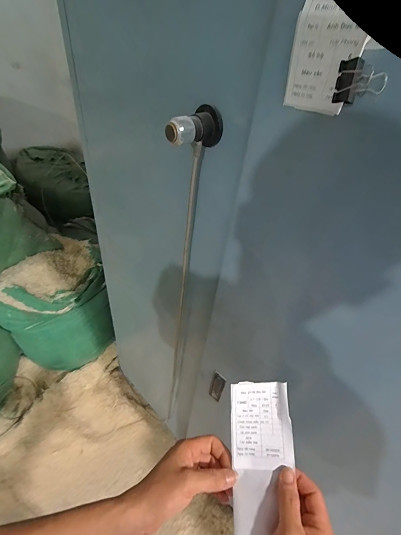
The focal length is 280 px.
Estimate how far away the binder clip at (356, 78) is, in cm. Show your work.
Opposite edges: (336, 80), (387, 80)
True span ≈ 4.6 cm
Apparent span = 387 - 336 = 51 px
Depth = focal length × true span / apparent span = 280 × 4.6 / 51 = 25.3 cm
